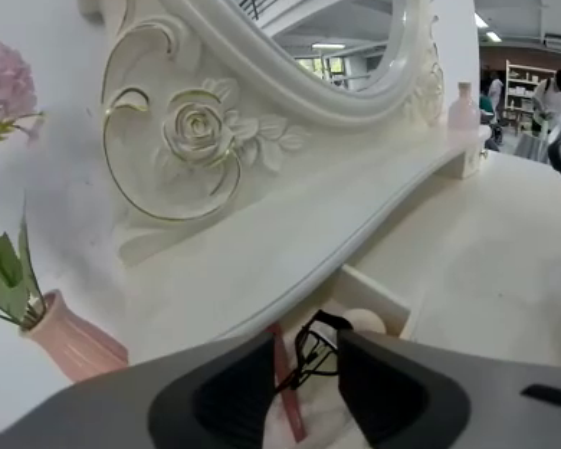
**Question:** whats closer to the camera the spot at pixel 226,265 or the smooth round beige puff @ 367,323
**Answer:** smooth round beige puff @ 367,323

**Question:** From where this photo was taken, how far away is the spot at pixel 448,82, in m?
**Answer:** 0.433

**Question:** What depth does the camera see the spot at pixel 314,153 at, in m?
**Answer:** 0.275

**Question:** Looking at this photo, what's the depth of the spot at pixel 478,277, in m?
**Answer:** 0.187

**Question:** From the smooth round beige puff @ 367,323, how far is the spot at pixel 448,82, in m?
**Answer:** 0.678

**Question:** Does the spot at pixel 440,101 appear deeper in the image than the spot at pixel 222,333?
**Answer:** yes

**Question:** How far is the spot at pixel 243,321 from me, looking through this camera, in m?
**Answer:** 0.125

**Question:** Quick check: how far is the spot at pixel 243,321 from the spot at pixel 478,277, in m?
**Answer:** 0.255

